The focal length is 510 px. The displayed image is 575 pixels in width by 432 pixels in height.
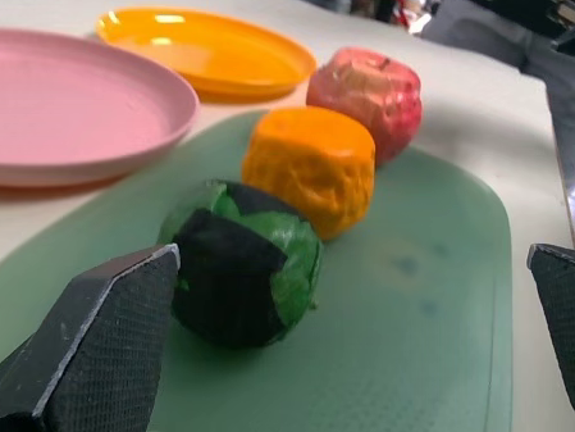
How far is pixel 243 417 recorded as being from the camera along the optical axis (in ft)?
0.564

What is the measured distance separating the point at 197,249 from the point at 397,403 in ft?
0.315

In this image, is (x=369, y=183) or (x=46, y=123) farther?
(x=46, y=123)

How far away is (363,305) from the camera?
232mm

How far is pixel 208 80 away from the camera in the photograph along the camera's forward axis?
385 mm

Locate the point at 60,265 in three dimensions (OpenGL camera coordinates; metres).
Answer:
(-0.095, -0.021, -0.215)

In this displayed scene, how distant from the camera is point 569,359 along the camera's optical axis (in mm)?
85

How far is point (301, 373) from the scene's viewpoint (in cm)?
19.3

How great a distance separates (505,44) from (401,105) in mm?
678

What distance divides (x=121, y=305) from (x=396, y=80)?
27.7cm

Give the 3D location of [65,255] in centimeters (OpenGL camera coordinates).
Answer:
(-9.5, -1.7, -22.1)

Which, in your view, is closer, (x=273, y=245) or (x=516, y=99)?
(x=273, y=245)

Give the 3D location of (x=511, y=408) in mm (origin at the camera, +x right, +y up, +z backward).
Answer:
(90, -78, -198)

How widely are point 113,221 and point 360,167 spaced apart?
12.2 cm

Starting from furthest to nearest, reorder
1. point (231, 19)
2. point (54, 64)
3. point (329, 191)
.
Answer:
point (231, 19) > point (54, 64) > point (329, 191)

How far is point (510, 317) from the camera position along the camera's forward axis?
0.808ft

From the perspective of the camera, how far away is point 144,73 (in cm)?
37.6

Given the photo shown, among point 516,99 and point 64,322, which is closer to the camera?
point 64,322

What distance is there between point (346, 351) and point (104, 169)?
151mm

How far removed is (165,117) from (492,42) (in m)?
0.728

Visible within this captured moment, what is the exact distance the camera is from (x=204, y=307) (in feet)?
0.554

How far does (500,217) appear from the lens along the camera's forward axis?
1.082 feet

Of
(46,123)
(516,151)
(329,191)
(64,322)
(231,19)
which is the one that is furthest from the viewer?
(231,19)
